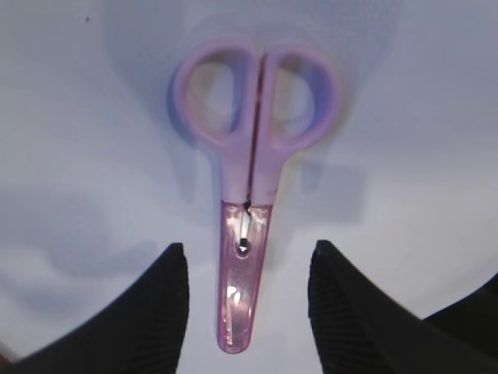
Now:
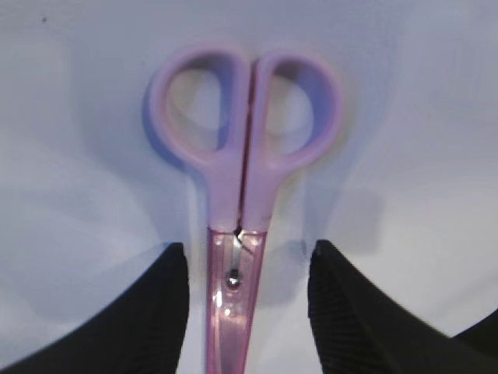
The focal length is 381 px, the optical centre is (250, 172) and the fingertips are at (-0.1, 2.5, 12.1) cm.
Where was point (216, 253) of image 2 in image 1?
[228, 223]
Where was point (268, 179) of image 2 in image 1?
[273, 158]
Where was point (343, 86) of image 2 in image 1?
[340, 77]
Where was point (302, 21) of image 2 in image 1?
[305, 21]
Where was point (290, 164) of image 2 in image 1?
[293, 145]
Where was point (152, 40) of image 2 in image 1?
[176, 38]
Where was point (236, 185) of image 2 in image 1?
[246, 163]
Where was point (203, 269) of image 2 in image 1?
[217, 238]
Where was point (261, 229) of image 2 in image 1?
[267, 202]
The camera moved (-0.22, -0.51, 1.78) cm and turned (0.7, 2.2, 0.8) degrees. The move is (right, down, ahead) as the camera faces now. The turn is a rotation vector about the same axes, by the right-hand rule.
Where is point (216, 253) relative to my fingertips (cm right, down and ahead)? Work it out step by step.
Match in image 1: (228, 223)
Lens distortion: small
With the camera's turn undone = (228, 223) rotated by (-0.7, -2.2, -0.8) degrees = (214, 228)
Shift in y = 228 - 253 = -25 px
Pixels from centre = 228 - 172 = 56 px
Depth = (focal length * move down - pixels from centre * move ahead) / shift = (381 * (-0.51) - 56 * 1.78) / (-25) = (-194.31 - 99.68) / (-25) = -293.99 / (-25) = 11.8 cm
Right of the camera = (x - centre x) * depth / focal length = (216 - 250) * 11.8 / 381 = -1.1 cm
Down from the camera = (y - centre y) * depth / focal length = (253 - 172) * 11.8 / 381 = 2.5 cm
Offset = (right, down, depth) - fingertips = (-1.1, 2.5, 11.8) - (-0.1, 2.5, 12.1) = (-1.0, 0.0, -0.3) cm
Between the fingers? yes
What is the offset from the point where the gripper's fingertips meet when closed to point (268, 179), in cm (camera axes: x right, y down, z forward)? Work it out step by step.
Match in image 1: (273, 158)
Lens distortion: small
With the camera's turn undone = (273, 158) rotated by (-0.7, -2.2, -0.8) degrees = (258, 162)
Shift in y = 162 - 179 = -17 px
Pixels from centre = 162 - 172 = -10 px
Depth = (focal length * move down - pixels from centre * move ahead) / shift = (381 * (-0.51) - (-10) * 1.78) / (-17) = (-194.31 - (-17.8)) / (-17) = -176.51 / (-17) = 10.4 cm
Right of the camera = (x - centre x) * depth / focal length = (268 - 250) * 10.4 / 381 = 0.5 cm
Down from the camera = (y - centre y) * depth / focal length = (179 - 172) * 10.4 / 381 = 0.2 cm
Offset = (right, down, depth) - fingertips = (0.5, 0.2, 10.4) - (-0.1, 2.5, 12.1) = (0.6, -2.3, -1.7) cm
Between the fingers? no
